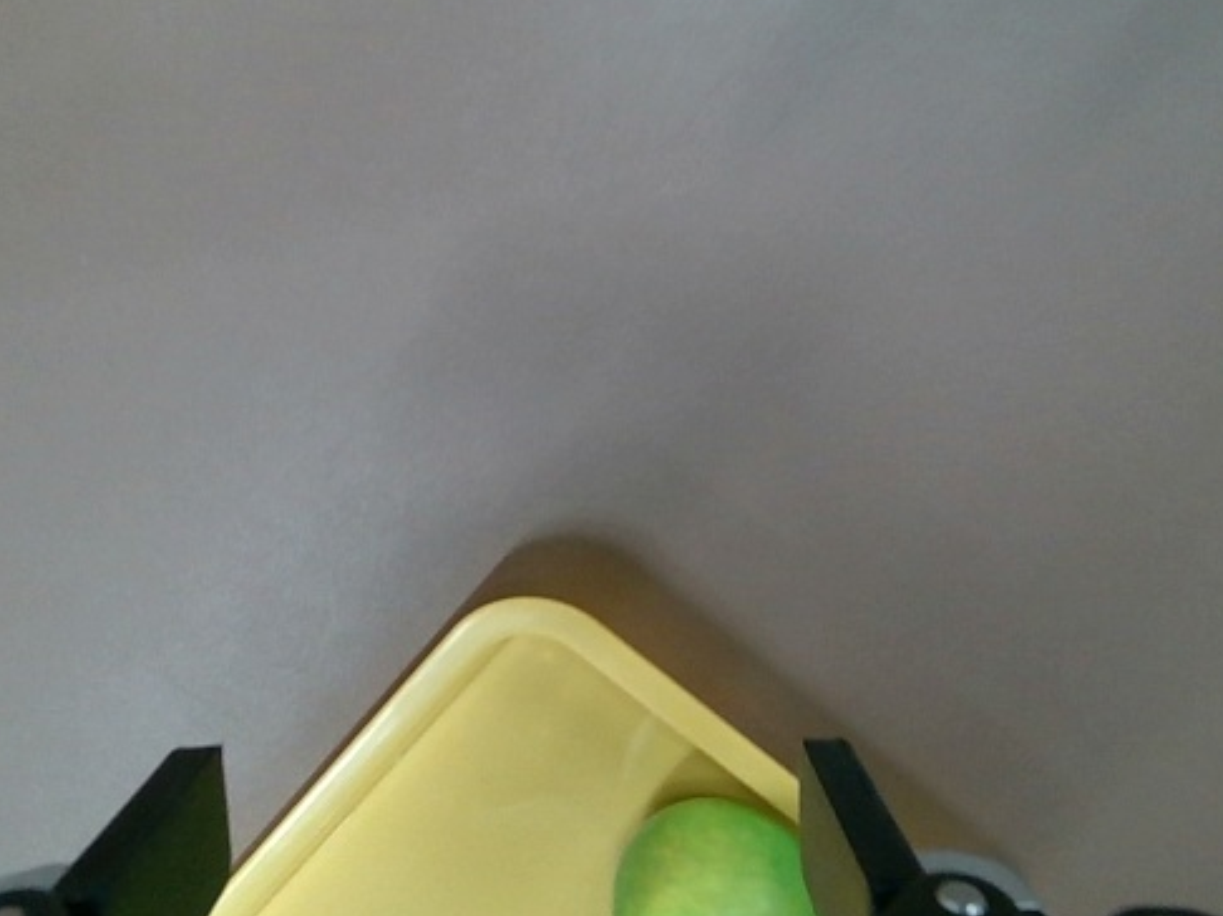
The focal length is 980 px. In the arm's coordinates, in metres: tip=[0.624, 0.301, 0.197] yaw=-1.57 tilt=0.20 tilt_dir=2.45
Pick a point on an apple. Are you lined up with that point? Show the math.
Apple: at (713, 904)
Going straight down, the gripper lands at: (614, 426)
Offset right in the image ≈ 0.040 m
Offset up in the image ≈ -0.150 m
Image right, in the arm's axes = (cos(yaw), sin(yaw)) = (cos(-1.57), sin(-1.57)) = (0.001, -1.000)
Image up, in the arm's axes = (-sin(yaw), cos(yaw)) = (1.000, 0.001)
Move = offset right × image right + offset up × image up = 0.040 × (0.001, -1.000) + (-0.150) × (1.000, 0.001) = (-0.150, -0.040) m
Goal = tip + move = (0.624, 0.301) + (-0.150, -0.040) = (0.474, 0.261) m
Length of the move = √((-0.150)² + (-0.040)²) = 0.155 m
Lined up (within 0.02 m)? 0.155 ≥ 0.02, so no
